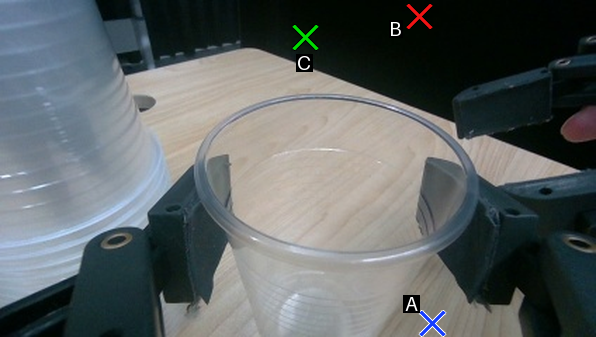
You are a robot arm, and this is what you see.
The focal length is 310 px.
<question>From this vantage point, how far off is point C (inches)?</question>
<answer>46.8 inches</answer>
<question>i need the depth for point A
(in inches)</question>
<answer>6.5 inches</answer>
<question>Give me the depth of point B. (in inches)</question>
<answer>31.7 inches</answer>
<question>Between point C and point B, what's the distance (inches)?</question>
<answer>19.5 inches</answer>
